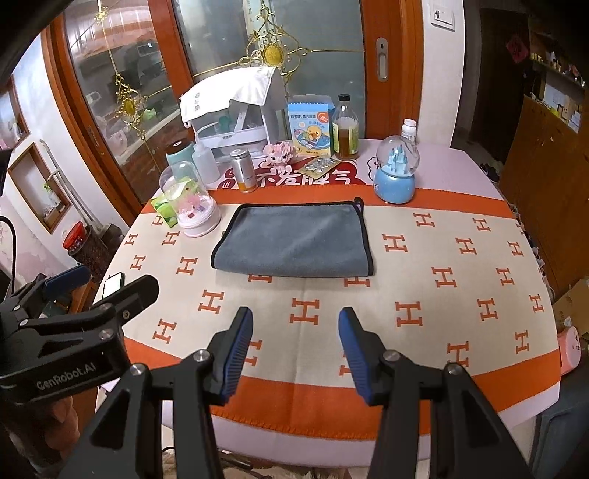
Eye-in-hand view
the surface at x=277, y=149 to the surface at x=213, y=230 straight line: 11.0 inches
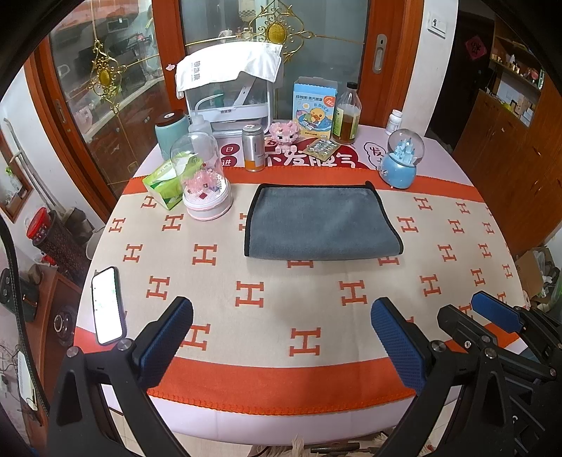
the surface at x=221, y=261 to the surface at x=347, y=302 straight line: 9.1 inches
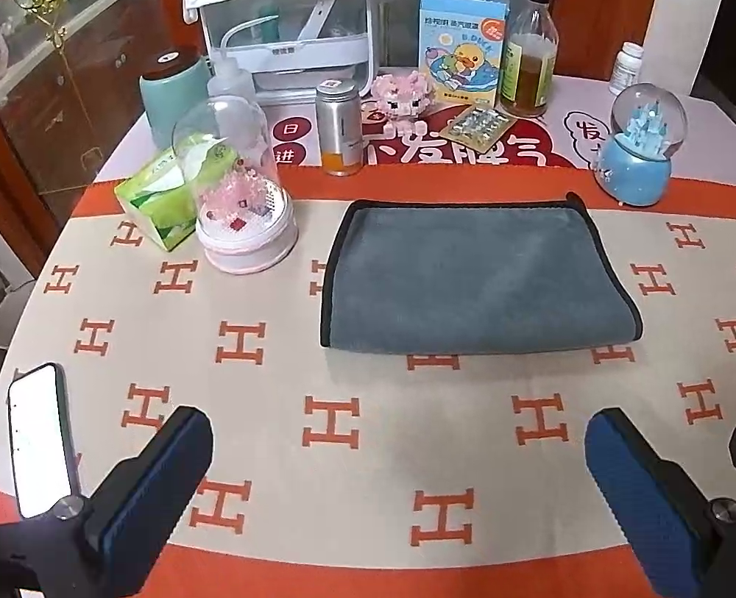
the surface at x=533, y=276 to the surface at x=726, y=51 straight line: 127.8 inches
